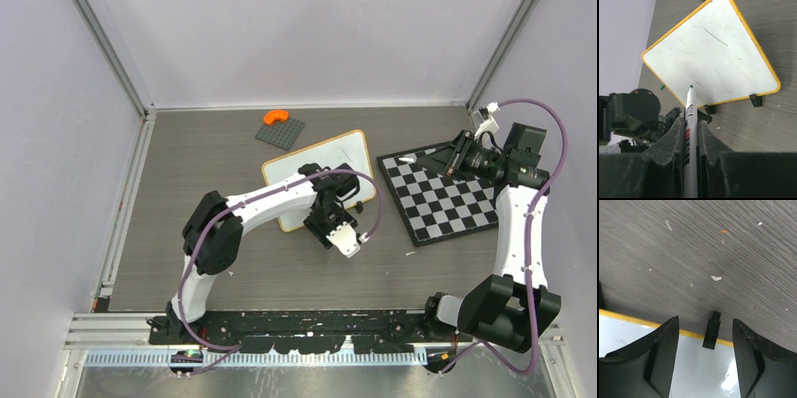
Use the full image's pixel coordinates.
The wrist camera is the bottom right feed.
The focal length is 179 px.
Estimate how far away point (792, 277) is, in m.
0.168
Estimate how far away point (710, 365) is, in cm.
19.1
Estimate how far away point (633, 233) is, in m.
0.162
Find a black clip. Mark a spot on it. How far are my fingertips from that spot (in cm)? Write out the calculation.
Where the fingertips would meet: at (705, 321), depth ≈ 14.9 cm
Black clip: at (711, 331), depth ≈ 18.4 cm
Forward = object depth - fingertip depth = 18.4 - 14.9 = 3.5 cm
Right of the fingertips ≈ 0.6 cm
Down from the fingertips ≈ 1.5 cm
Distance = √(forward² + right² + down²) = √(3.5² + 0.6² + 1.5²) = 3.9 cm
